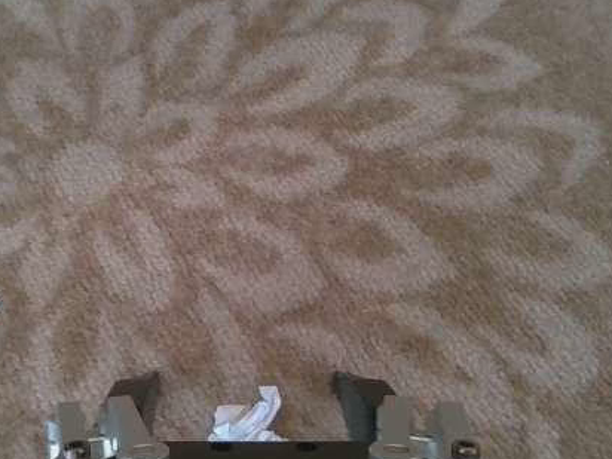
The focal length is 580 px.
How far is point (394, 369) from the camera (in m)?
0.23
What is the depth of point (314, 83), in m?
0.28
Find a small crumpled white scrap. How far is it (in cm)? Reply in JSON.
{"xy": [247, 415], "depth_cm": 22.5}
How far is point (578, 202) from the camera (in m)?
0.26
